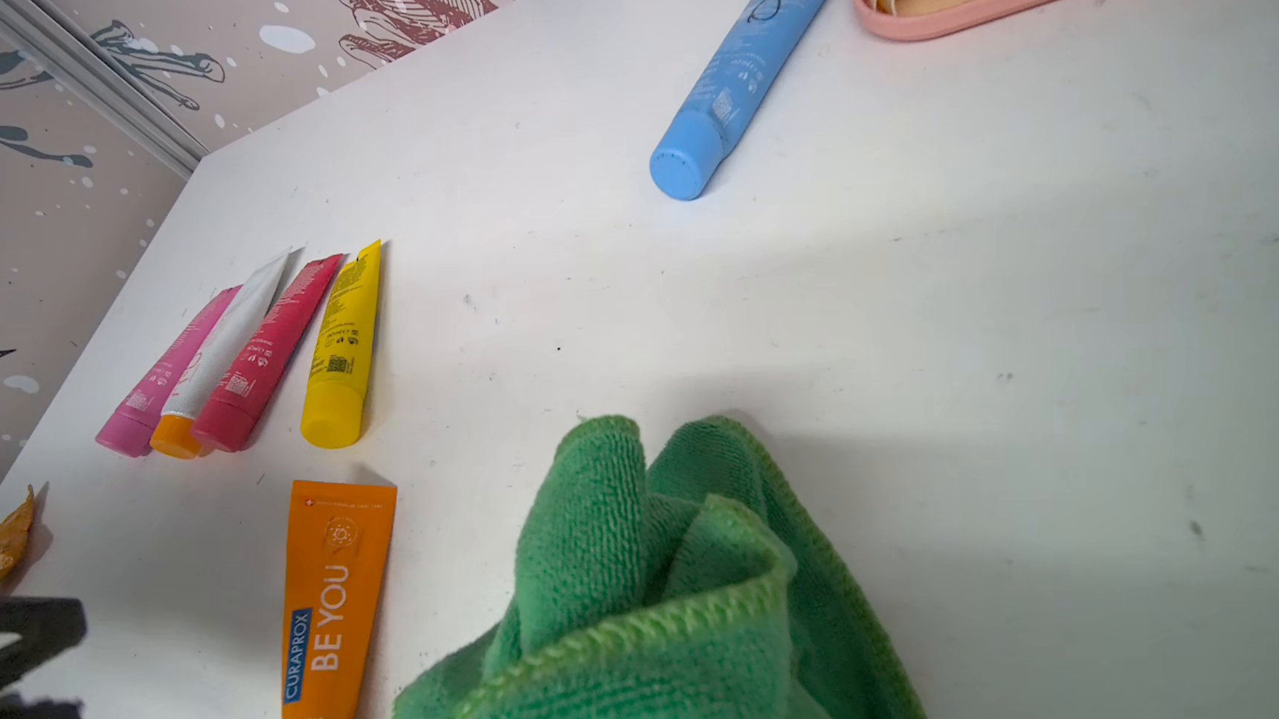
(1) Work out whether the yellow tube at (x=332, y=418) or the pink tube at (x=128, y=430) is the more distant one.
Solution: I'd go with the pink tube.
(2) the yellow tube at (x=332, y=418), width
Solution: Just about 2.9 cm.
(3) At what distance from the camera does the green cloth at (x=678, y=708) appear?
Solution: The depth is 6.1 cm.
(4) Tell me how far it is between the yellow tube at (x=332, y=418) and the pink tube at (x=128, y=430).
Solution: Estimated: 24.5 cm.
